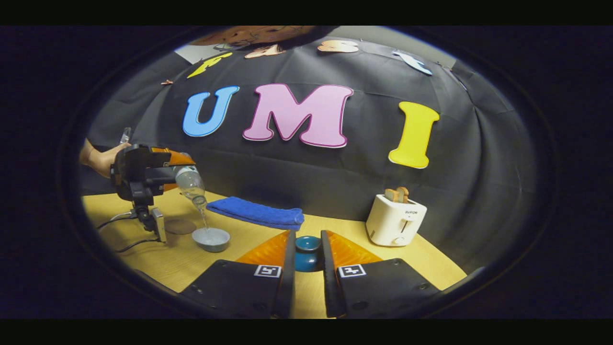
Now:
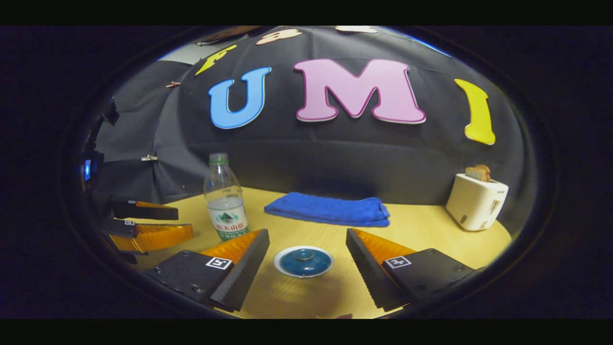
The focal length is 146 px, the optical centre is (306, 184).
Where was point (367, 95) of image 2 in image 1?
[300, 121]
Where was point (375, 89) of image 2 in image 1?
[309, 116]
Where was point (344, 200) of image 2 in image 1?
[270, 207]
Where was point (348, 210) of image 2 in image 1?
[270, 215]
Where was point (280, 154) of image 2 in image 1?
[227, 164]
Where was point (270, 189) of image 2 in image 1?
[216, 192]
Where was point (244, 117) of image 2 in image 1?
[206, 128]
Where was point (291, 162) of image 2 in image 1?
[233, 172]
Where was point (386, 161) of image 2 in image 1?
[307, 178]
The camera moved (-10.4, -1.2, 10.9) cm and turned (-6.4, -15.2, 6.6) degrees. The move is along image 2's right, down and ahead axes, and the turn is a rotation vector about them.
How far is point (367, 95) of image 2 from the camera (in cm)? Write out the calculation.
Same point in image 1: (300, 121)
Lens distortion: too large to triangulate
Depth ~ 29.3 cm
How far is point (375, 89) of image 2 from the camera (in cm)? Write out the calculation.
Same point in image 1: (309, 116)
Lens distortion: too large to triangulate
Depth ~ 27.4 cm
